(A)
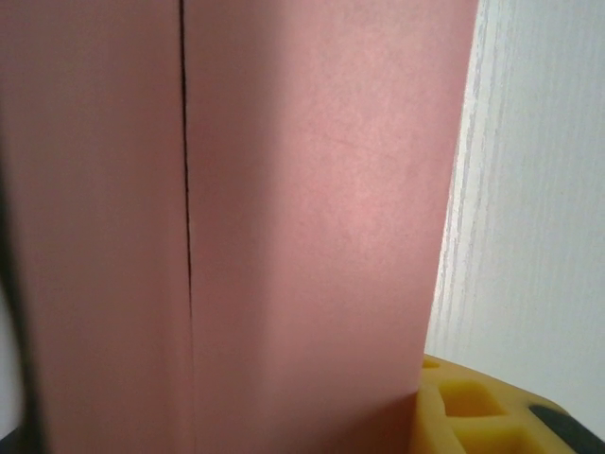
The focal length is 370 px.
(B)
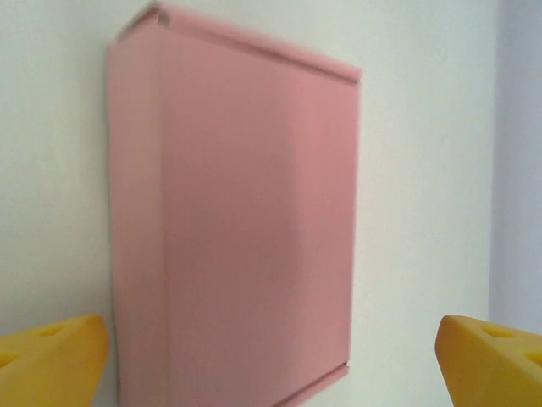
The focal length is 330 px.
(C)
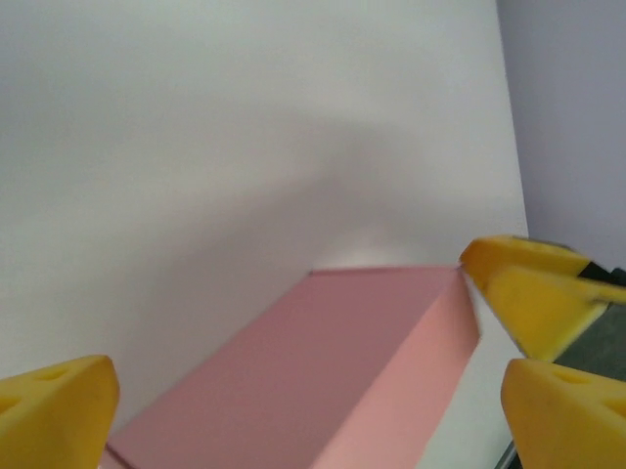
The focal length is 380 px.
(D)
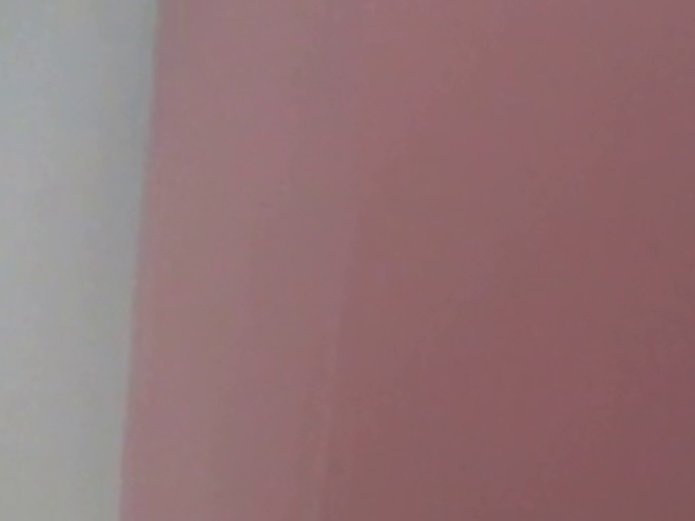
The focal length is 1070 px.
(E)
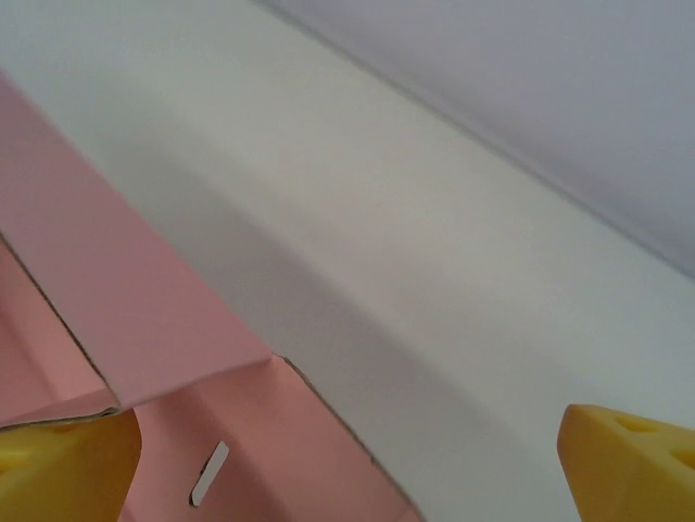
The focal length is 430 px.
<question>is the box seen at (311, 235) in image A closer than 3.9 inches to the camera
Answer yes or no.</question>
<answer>yes</answer>
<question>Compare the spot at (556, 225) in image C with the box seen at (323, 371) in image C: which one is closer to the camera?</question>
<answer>Checking the spot at (556, 225) in image C against the box seen at (323, 371) in image C, the one with less depth is the box seen at (323, 371) in image C.</answer>
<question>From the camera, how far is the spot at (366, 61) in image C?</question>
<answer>Seen from the camera, the spot at (366, 61) in image C lies at a depth of 13.0 inches.</answer>
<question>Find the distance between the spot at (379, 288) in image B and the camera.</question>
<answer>The distance between the camera and the spot at (379, 288) in image B comes out to 10.8 inches.</answer>
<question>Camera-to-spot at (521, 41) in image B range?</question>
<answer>From the lens, the spot at (521, 41) in image B is about 17.6 inches away.</answer>
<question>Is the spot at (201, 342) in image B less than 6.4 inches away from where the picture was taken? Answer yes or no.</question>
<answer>yes</answer>
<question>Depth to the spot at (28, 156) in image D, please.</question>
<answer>From the look of it, the spot at (28, 156) in image D is 14.2 inches from the camera.</answer>
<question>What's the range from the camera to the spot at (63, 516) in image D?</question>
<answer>The estimated depth of the spot at (63, 516) in image D from the camera is 12.0 inches.</answer>
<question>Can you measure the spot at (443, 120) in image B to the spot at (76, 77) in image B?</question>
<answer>The distance separating the spot at (443, 120) in image B and the spot at (76, 77) in image B is roughly 13.0 inches.</answer>
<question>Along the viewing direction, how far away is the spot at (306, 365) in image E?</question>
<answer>The estimated depth of the spot at (306, 365) in image E from the camera is 10.6 inches.</answer>
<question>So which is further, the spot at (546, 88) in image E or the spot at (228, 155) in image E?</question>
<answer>Comparing the spot at (546, 88) in image E with the spot at (228, 155) in image E, the object at greater depth is the spot at (546, 88) in image E.</answer>
